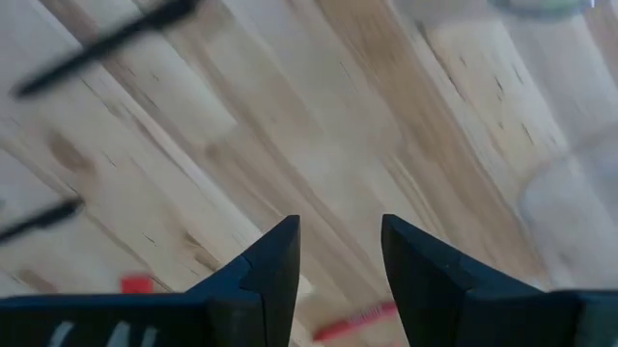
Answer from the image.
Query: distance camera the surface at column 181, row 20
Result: roughly 19.7 cm
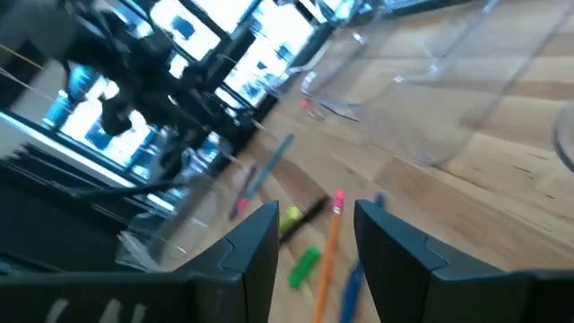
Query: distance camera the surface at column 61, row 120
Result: roughly 258.5 cm
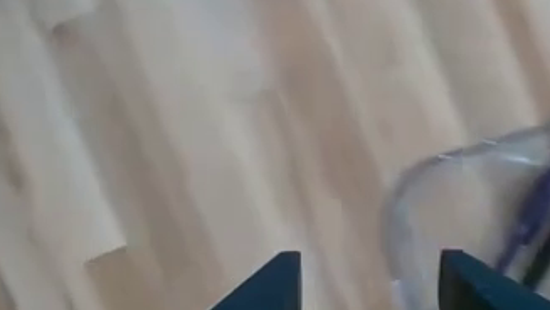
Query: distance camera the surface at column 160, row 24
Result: roughly 34.9 cm
